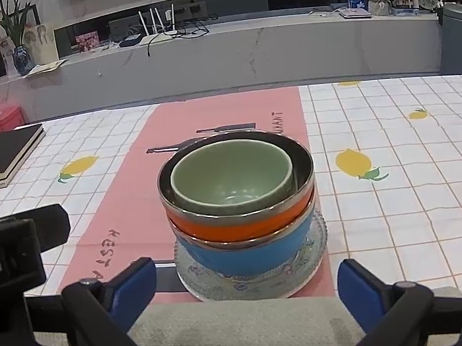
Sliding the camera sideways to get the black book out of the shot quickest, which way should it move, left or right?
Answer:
Right.
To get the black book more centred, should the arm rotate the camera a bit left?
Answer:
Yes.
